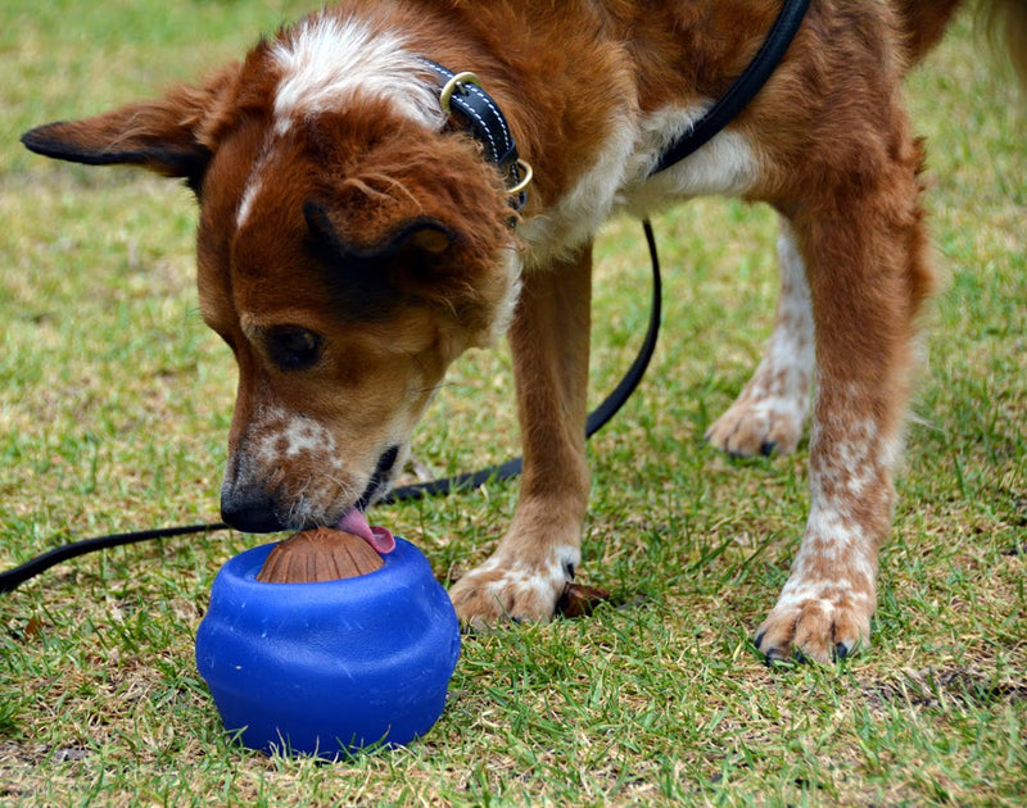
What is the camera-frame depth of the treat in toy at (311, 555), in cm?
242.4
